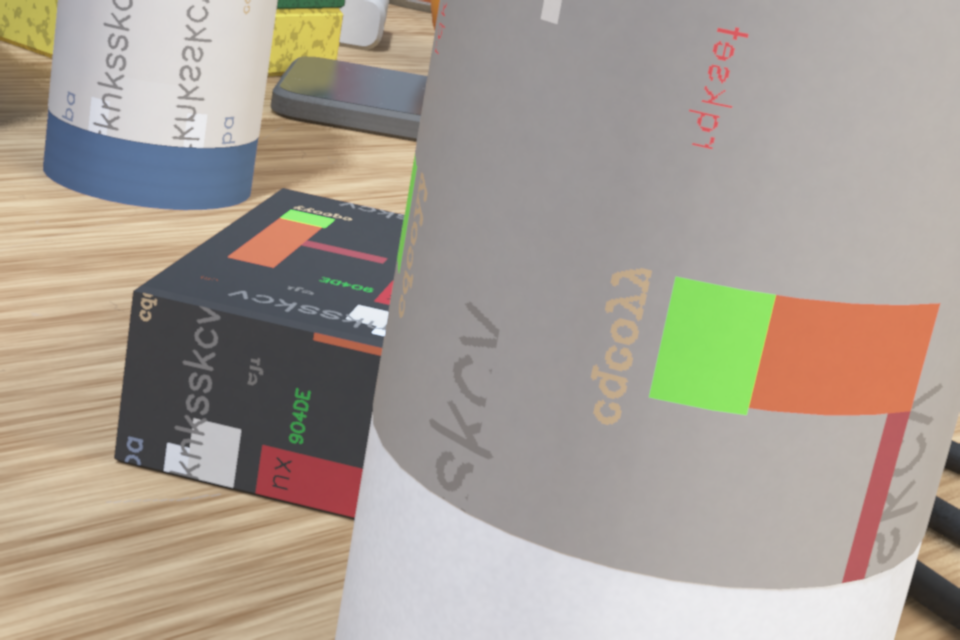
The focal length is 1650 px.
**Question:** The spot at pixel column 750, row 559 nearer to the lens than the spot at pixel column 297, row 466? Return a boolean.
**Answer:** true

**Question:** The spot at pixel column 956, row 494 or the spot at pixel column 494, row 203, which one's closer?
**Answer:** The nearer one is the spot at pixel column 494, row 203.

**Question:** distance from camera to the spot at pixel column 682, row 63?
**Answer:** Close to 14cm.

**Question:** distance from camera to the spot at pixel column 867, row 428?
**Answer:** About 15cm.

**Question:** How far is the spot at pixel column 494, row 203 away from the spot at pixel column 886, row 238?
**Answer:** Approximately 3cm.

